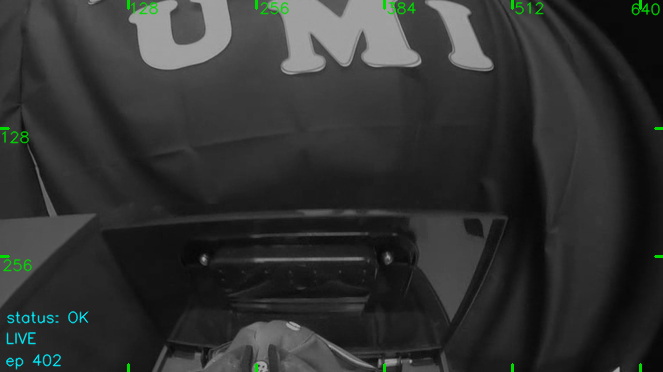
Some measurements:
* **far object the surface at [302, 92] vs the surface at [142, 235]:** the surface at [302, 92]
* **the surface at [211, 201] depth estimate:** 30.8 inches
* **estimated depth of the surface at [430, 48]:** 26.9 inches
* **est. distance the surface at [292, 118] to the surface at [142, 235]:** 23.0 inches
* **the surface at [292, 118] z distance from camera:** 28.7 inches
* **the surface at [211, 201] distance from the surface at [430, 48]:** 32.4 inches
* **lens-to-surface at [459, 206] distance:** 34.5 inches
